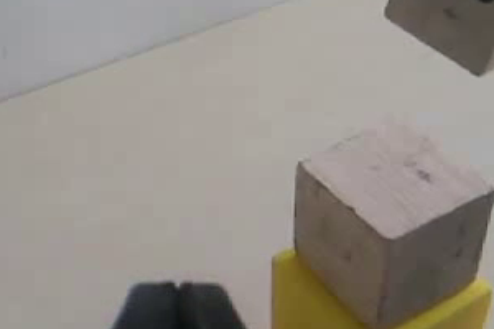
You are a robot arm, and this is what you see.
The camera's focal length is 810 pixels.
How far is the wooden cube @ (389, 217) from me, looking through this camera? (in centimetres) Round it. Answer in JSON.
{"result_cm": 28}
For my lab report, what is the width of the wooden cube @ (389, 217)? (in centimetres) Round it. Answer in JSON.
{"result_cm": 7}
